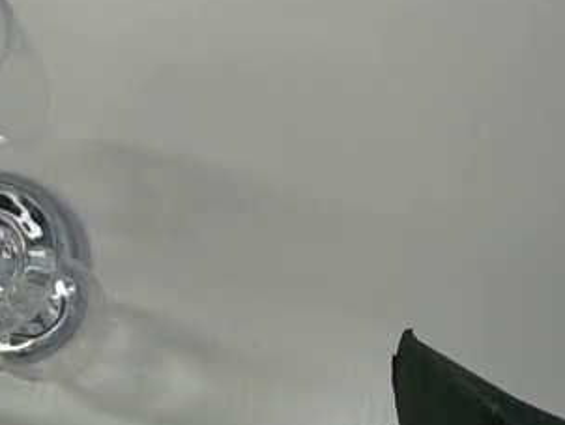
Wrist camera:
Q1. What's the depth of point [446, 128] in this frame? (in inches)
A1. Point [446, 128] lies at roughly 22.5in from the camera.

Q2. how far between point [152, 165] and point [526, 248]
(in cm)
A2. Point [152, 165] and point [526, 248] are 28.0cm apart.

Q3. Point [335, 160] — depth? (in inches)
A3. The range from the camera to point [335, 160] is 22.1in.

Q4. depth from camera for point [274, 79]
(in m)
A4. Point [274, 79] has a depth from the camera of 0.583m.

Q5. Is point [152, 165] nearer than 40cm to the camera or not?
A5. No

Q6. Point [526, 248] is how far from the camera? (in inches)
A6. From the viewpoint of this photo, point [526, 248] is 21.3in away.

